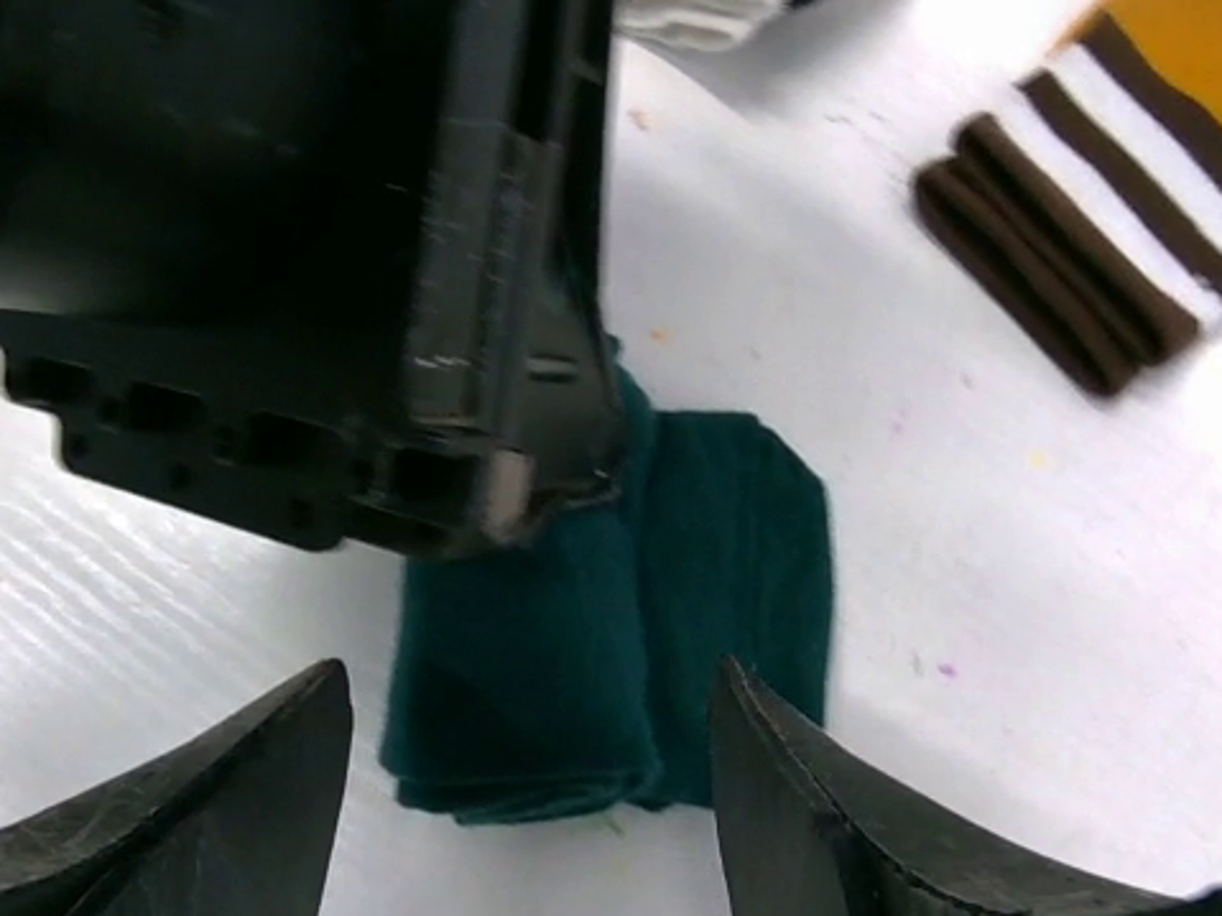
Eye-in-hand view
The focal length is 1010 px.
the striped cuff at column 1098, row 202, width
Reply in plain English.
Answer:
About 7.1cm.
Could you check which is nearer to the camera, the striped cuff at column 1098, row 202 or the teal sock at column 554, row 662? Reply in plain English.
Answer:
The teal sock is closer.
